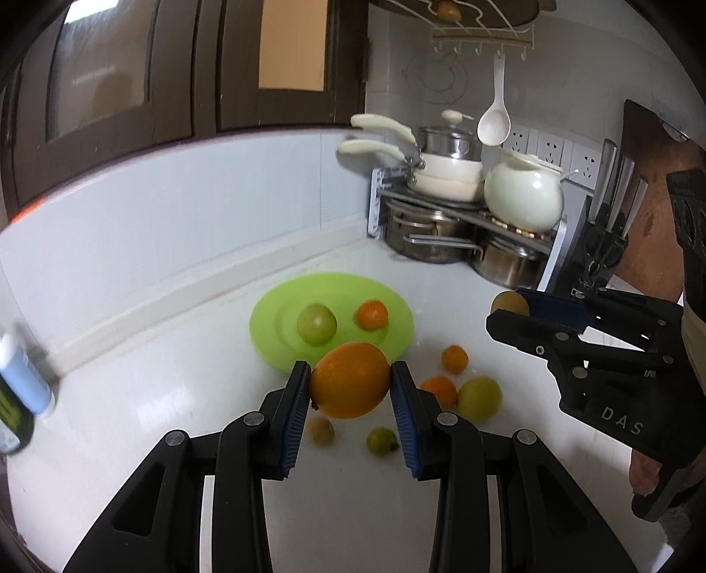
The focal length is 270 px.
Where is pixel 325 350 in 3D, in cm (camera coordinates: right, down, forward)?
(-3.0, 6.5, 33.5)

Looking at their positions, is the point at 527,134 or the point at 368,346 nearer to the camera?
the point at 368,346

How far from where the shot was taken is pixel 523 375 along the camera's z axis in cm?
30.3

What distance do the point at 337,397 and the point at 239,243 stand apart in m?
0.40

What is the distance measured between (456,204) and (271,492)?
0.51 meters

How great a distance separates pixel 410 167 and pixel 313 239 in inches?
9.89

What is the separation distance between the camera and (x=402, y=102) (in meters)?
0.50

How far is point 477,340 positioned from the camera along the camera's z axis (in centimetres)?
36.3

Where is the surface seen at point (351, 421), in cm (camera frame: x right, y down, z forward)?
(0.2, 12.6, 26.0)

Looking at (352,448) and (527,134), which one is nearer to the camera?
(352,448)

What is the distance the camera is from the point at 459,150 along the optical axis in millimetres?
439

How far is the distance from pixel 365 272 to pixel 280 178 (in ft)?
0.77

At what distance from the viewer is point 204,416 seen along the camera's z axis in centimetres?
24.7

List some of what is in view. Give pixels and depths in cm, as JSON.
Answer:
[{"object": "white ceramic jar", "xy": [523, 193], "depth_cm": 34.6}, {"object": "corner rack", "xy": [463, 206], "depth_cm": 45.2}, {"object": "big round orange", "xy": [350, 380], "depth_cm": 10.5}, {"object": "lime-green plastic plate", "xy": [268, 315], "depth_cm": 37.0}, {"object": "green apple", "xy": [316, 324], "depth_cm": 32.2}, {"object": "white ladle", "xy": [495, 119], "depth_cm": 39.4}]

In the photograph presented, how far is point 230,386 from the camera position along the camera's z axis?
0.28 metres

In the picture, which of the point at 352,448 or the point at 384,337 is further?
the point at 384,337

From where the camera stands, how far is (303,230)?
1.717 feet

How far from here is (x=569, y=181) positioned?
0.41 metres
